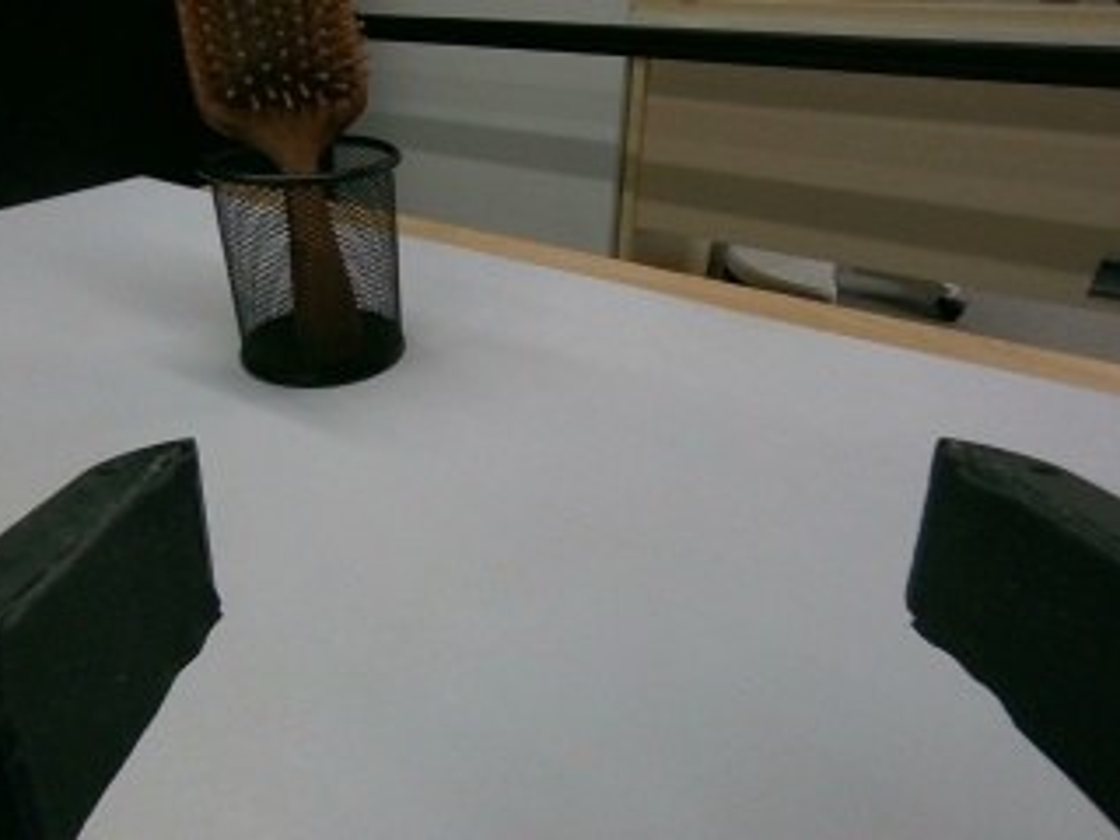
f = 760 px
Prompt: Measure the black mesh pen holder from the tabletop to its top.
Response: 9.7 cm

